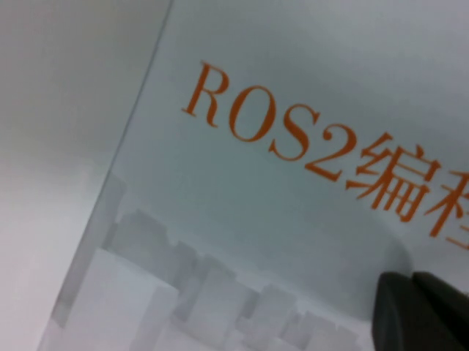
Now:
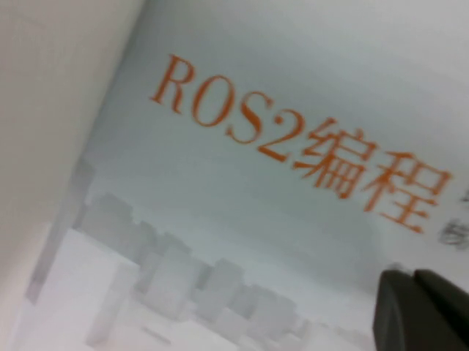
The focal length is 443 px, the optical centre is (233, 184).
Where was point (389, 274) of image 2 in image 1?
on the gripper
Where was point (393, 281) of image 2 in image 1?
on the gripper
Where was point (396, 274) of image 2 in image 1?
on the gripper
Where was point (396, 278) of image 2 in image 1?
on the gripper
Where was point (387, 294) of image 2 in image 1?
on the gripper
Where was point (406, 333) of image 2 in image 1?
on the gripper
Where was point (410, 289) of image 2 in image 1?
on the gripper
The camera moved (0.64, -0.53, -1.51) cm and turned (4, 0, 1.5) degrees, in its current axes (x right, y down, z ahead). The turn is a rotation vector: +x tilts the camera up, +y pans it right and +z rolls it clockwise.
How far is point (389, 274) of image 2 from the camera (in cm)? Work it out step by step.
Same point in image 1: it moves with the camera, so can't triangulate
Estimated depth ≈ 11.3 cm
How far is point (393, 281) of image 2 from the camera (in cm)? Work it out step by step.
Same point in image 1: it moves with the camera, so can't triangulate
Estimated depth ≈ 10.8 cm
